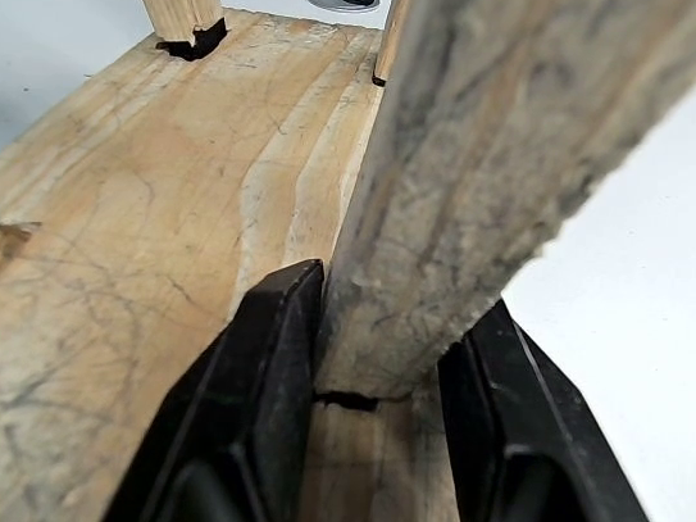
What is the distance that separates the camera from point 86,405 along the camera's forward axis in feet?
0.268

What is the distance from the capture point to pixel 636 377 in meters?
0.103

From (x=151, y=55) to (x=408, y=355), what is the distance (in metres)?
0.191

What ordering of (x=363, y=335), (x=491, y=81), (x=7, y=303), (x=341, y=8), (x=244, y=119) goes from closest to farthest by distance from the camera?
(x=491, y=81)
(x=363, y=335)
(x=7, y=303)
(x=244, y=119)
(x=341, y=8)

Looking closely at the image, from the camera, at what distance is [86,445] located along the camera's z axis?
7.7 centimetres

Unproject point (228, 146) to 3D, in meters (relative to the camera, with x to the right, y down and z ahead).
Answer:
(-0.043, -0.041, 0.142)

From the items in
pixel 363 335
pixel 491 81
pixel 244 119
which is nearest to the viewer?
pixel 491 81

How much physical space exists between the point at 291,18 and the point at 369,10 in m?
0.075

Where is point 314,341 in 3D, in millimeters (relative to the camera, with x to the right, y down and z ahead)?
(-7, 16, 77)

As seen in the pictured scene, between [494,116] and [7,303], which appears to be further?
[7,303]

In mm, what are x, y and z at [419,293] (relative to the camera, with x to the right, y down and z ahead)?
(11, 5, 58)

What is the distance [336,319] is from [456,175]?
1.26 inches

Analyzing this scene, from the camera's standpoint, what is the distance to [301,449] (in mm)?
69

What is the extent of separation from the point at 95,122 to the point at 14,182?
3.8 cm

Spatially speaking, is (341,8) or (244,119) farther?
(341,8)

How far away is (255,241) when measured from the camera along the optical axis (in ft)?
0.367

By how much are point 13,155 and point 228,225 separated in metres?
0.079

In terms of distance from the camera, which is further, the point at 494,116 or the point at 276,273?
the point at 276,273

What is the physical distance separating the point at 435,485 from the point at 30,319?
9.7cm

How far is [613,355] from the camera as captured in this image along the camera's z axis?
0.348 ft

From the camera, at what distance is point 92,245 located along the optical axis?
0.354 feet

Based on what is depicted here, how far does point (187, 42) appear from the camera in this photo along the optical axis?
0.181 m

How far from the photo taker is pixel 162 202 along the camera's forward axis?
121 millimetres
